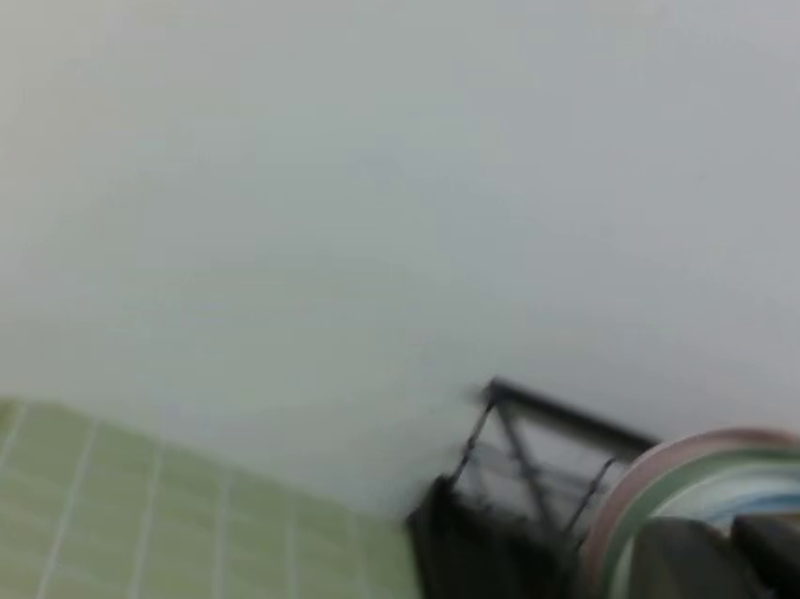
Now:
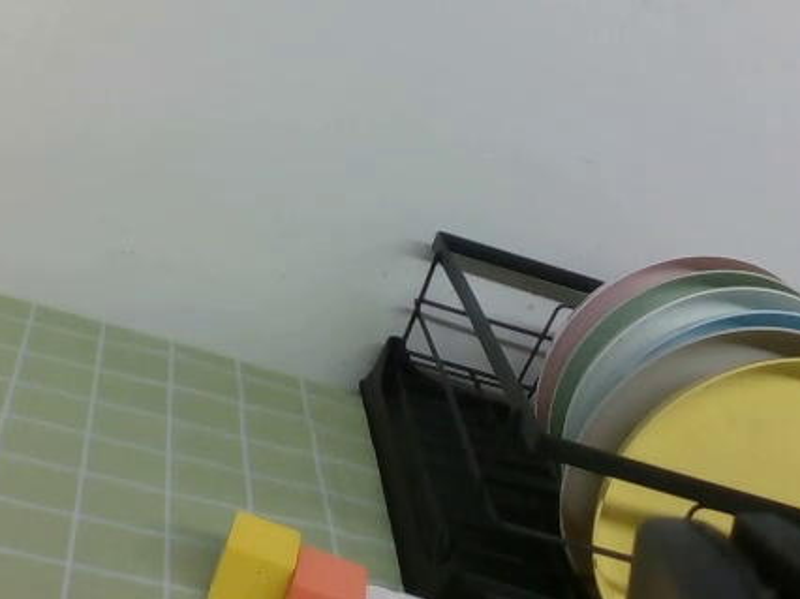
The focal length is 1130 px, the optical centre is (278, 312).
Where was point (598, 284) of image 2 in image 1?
[651, 444]
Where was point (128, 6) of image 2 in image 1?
[211, 145]
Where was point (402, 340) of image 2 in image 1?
[452, 481]
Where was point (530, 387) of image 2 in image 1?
[579, 538]
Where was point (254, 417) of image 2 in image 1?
[302, 548]
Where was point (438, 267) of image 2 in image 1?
[492, 411]
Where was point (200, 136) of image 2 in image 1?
[268, 269]
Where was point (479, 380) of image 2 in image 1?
[528, 527]
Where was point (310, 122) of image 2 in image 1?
[375, 263]
